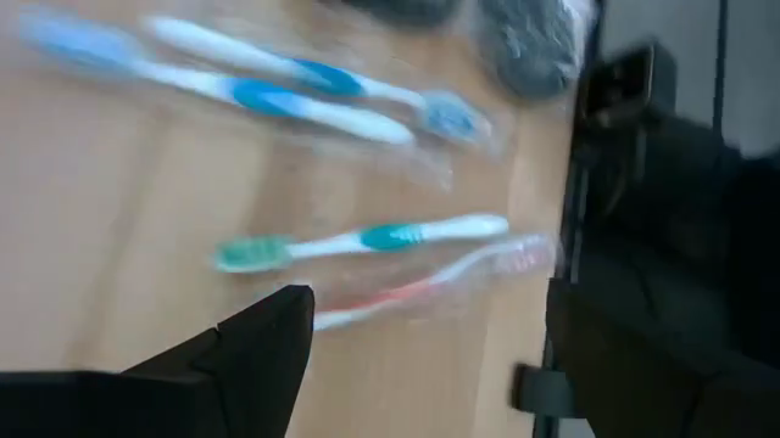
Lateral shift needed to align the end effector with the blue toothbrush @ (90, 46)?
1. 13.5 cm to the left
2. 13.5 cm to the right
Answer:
1. 13.5 cm to the left
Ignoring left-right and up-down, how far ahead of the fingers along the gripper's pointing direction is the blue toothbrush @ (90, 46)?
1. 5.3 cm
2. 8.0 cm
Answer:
2. 8.0 cm
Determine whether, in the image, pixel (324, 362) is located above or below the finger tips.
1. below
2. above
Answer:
1. below
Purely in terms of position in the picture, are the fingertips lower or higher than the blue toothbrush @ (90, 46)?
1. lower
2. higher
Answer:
1. lower
